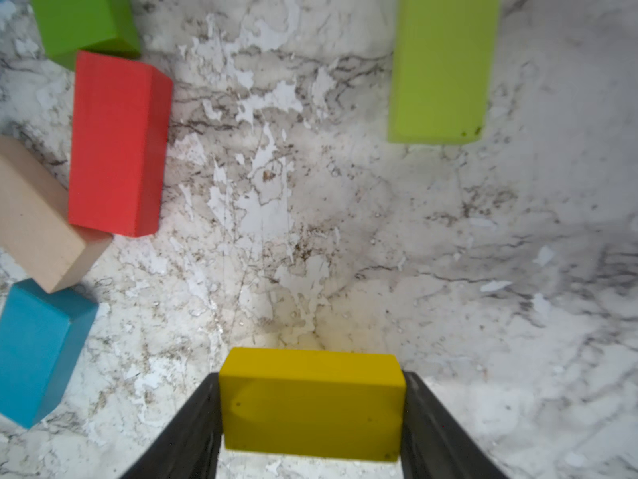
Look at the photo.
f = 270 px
what is distance of pixel (40, 260) to the camera
Use inches. Digits only.
4.1
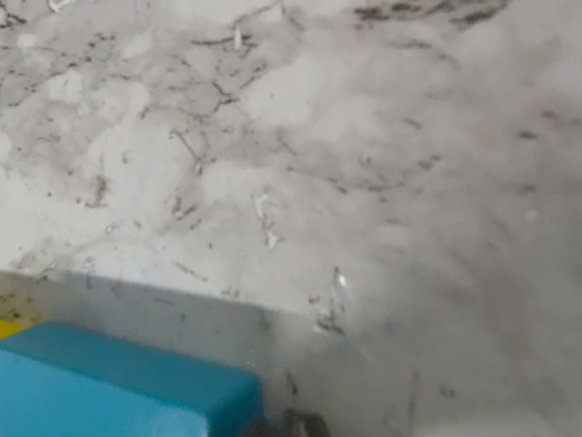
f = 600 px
what is distance of pixel (408, 43) to the camera
Use inches. Digits only.
3.4
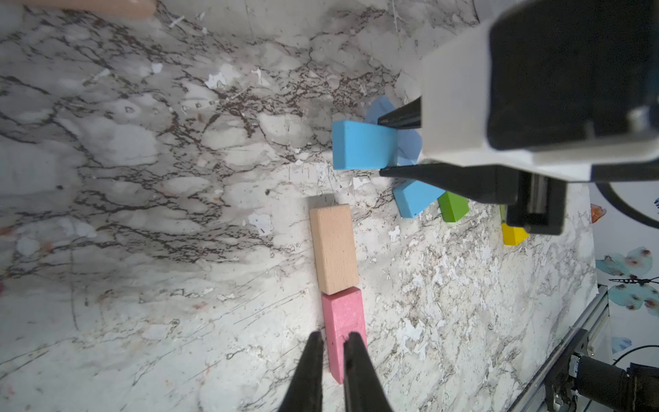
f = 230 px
what is distance of pixel (446, 396) to the camera
Use inches. Digits only.
10.1
